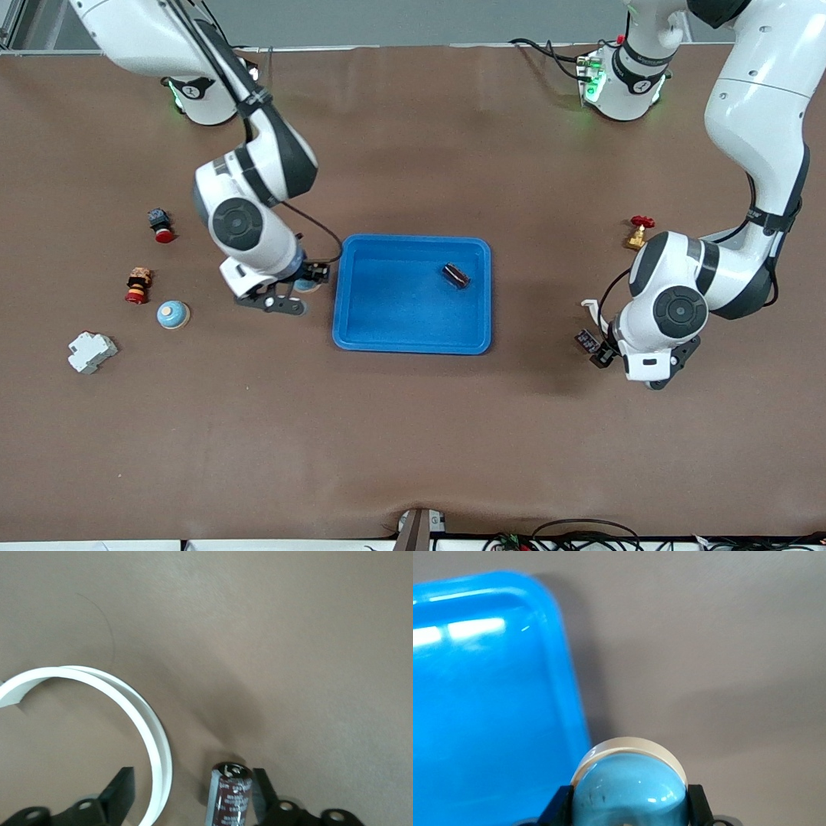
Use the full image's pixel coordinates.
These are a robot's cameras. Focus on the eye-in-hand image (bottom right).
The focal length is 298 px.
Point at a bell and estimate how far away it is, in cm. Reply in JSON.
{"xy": [628, 805], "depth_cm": 12.8}
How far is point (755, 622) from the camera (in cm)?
24.2
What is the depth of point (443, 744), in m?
0.26
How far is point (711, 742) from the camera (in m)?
0.27
